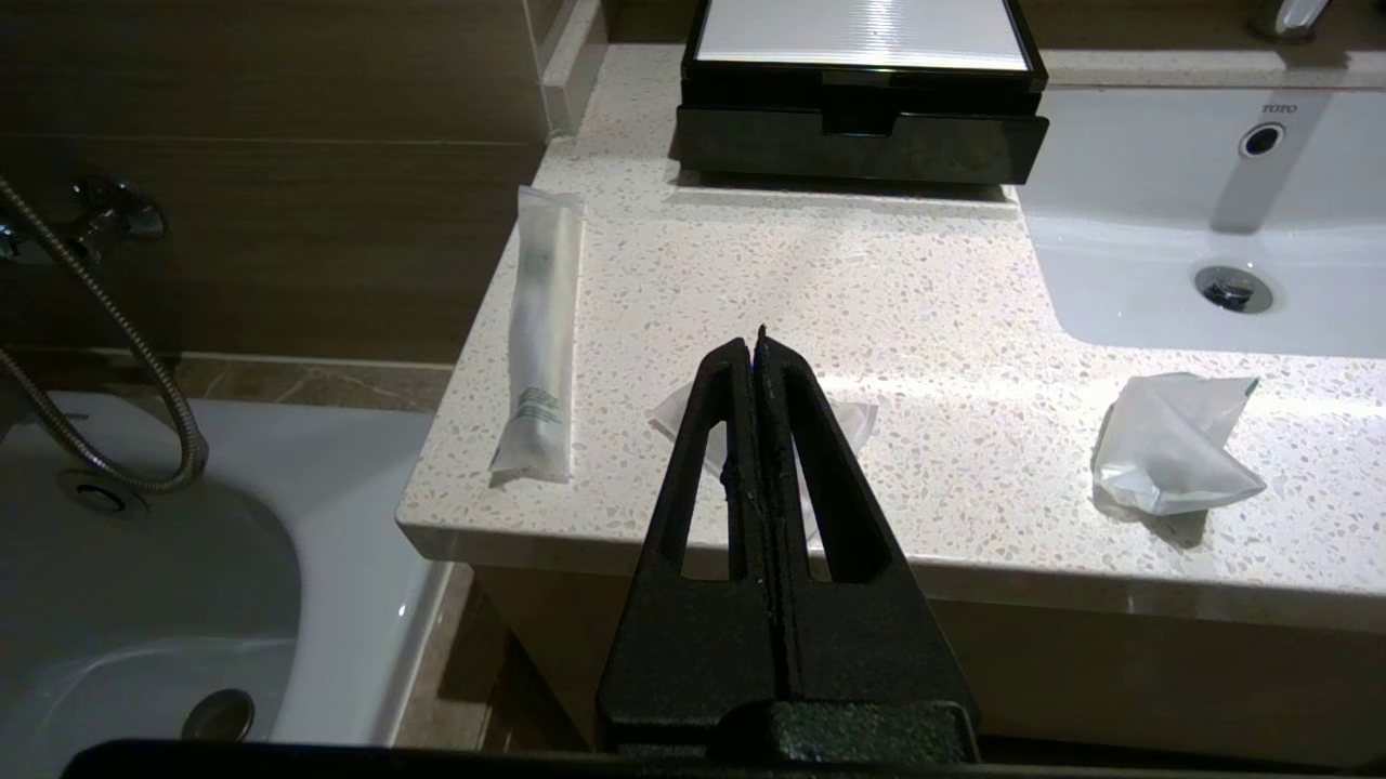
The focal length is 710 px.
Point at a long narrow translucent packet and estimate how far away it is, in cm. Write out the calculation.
Pixel: (538, 335)
Endpoints: (507, 336), (571, 339)
Span in pixels = sqrt((571 - 507)**2 + (339 - 336)**2) = 64 px
True span ~ 3.2 cm
Distance = focal length * true span / span in pixels = 710 * 3.2 / 64 = 35.5 cm
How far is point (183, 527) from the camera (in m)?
0.669
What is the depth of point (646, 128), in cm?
50.5
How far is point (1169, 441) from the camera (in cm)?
28.4
